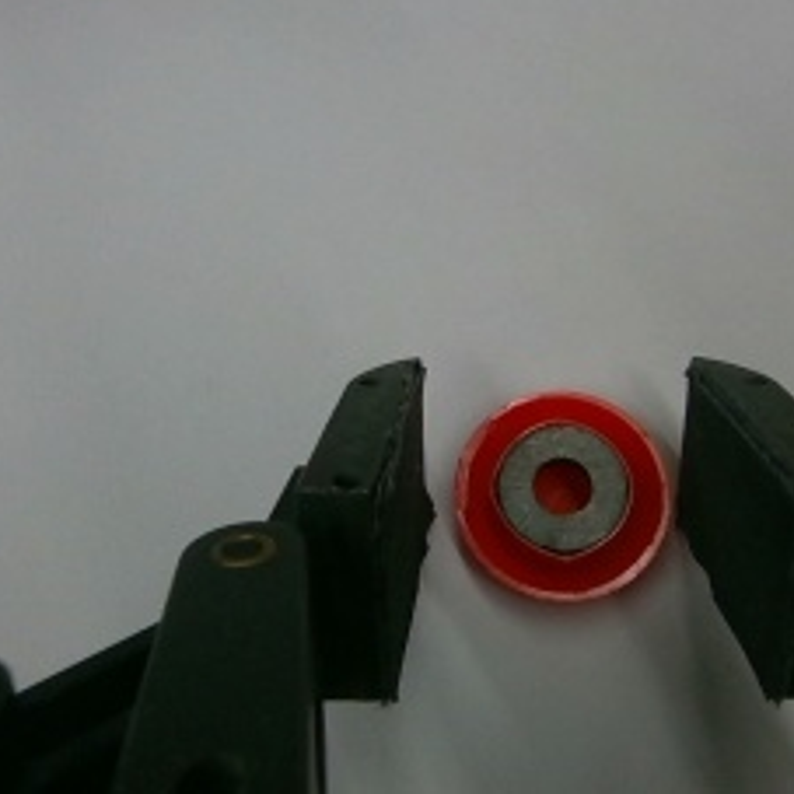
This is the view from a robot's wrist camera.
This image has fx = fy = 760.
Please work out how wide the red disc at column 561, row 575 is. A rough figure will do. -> Just about 3 cm.
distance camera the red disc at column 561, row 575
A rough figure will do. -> Roughly 10 cm from the viewpoint.
